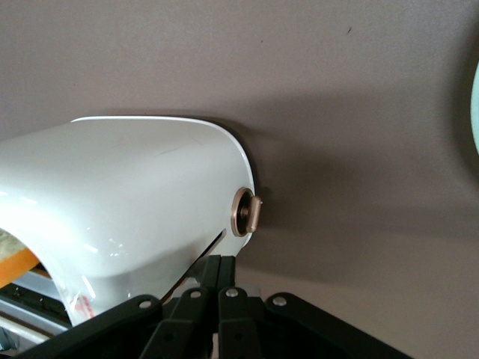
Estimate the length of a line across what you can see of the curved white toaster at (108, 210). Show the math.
Physical span ~ 15.8 cm
Endpoints: (19, 239), (249, 166)
Span in the image = sqrt((249 - 19)**2 + (239 - 166)**2) = 241 px
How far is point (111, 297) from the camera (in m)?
0.131
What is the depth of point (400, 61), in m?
0.185
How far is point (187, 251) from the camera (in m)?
0.166
